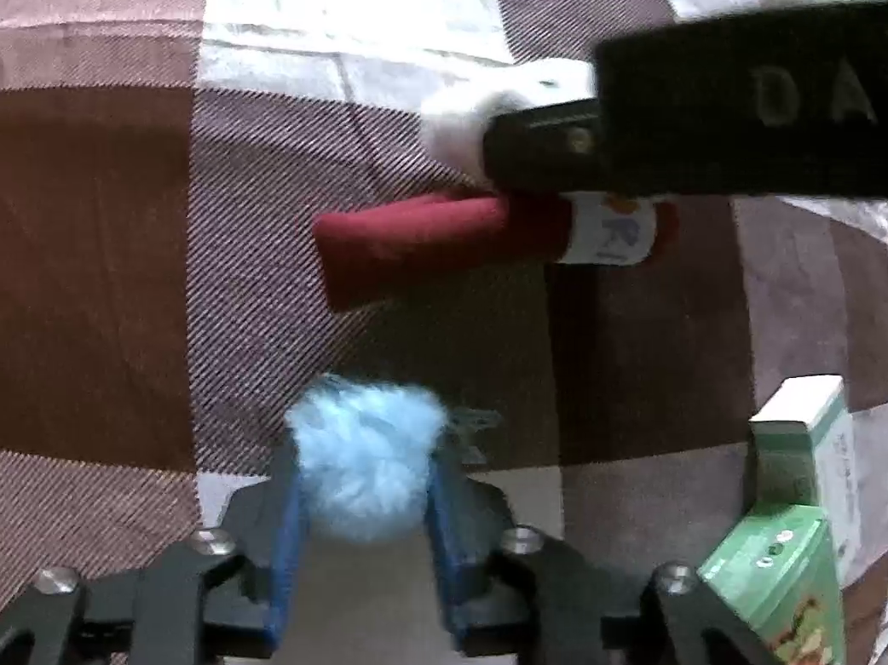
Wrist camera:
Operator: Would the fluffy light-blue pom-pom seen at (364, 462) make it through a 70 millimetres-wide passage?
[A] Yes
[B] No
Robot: A
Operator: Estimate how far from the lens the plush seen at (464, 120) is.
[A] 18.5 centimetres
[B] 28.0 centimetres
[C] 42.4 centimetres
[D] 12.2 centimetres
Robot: D
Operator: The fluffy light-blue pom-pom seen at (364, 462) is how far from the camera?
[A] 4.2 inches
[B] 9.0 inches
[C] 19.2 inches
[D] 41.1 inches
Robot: A
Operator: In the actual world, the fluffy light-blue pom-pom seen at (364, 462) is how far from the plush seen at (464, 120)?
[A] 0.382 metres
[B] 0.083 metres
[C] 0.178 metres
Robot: B
